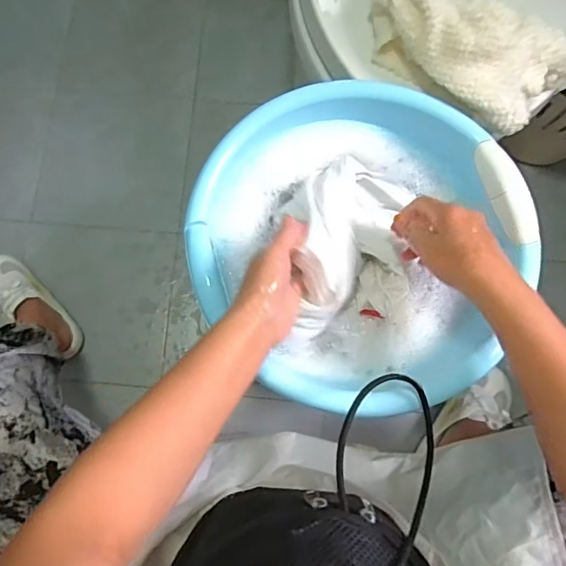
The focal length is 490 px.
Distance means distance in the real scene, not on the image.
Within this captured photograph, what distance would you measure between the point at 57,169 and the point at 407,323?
0.787 meters

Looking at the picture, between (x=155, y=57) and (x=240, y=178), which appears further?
(x=155, y=57)

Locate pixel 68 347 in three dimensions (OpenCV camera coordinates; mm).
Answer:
(-390, 115, 859)

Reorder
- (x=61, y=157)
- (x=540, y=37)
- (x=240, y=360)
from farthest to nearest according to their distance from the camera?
(x=61, y=157) > (x=540, y=37) > (x=240, y=360)

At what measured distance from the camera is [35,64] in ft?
3.241

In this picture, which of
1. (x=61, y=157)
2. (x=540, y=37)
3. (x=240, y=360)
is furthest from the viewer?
(x=61, y=157)

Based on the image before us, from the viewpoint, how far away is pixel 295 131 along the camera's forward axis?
0.548 m

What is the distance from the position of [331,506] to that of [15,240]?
842 mm

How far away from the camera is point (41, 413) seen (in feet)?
1.659

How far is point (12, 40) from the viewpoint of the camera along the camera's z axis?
99.3 cm

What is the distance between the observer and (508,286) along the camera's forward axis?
16.74 inches

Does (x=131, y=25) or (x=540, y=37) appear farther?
(x=131, y=25)

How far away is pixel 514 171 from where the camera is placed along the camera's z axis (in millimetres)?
520

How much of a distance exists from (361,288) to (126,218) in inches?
23.76

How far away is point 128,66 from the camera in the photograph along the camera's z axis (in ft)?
3.364

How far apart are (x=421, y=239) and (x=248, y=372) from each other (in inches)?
8.15

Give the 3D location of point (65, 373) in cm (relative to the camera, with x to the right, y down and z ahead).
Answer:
(-44.1, 18.3, 96.1)

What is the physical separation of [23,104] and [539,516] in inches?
43.41

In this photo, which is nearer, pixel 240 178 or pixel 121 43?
pixel 240 178

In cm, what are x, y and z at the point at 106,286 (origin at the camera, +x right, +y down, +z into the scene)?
(-35.5, 0.7, 95.3)

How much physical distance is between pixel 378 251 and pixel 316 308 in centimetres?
10.5

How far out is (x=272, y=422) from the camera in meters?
0.763

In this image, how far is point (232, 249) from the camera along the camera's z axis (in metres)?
0.541
